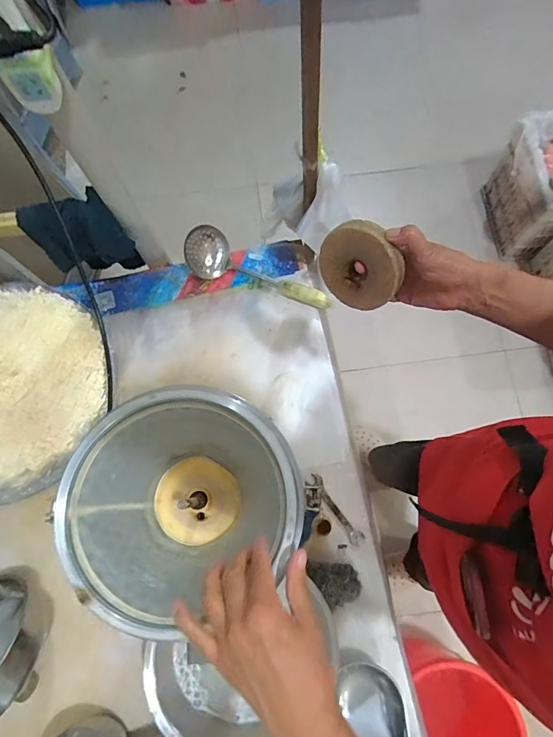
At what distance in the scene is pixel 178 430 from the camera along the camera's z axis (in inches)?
16.83

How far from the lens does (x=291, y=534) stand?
1.215ft

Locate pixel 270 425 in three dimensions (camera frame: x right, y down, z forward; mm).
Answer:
(-6, 60, 410)

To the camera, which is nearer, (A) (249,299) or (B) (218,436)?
(B) (218,436)

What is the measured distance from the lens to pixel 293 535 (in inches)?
14.58

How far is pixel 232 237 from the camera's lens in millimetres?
1701

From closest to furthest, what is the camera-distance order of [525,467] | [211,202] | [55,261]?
[525,467], [55,261], [211,202]

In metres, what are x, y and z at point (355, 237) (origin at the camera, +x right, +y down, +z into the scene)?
(0.088, -0.142, 0.439)

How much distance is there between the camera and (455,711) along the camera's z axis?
997 millimetres

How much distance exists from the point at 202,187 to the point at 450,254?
4.598 feet

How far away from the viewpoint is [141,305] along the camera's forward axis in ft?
3.045

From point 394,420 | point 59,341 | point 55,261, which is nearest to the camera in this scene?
point 59,341

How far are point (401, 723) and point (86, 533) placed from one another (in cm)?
65.6

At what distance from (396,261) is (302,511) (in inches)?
11.04

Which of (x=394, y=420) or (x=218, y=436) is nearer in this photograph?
(x=218, y=436)

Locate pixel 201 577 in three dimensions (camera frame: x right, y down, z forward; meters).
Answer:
(-0.076, 0.212, 0.392)

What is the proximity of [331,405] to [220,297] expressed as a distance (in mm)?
352

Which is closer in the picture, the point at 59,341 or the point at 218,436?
the point at 218,436

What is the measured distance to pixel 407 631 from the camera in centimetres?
114.2

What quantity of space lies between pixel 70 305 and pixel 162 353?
0.192 meters

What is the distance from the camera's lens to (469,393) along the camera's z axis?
1306 mm

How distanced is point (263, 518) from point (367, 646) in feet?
1.637

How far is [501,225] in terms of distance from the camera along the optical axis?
148.3 cm
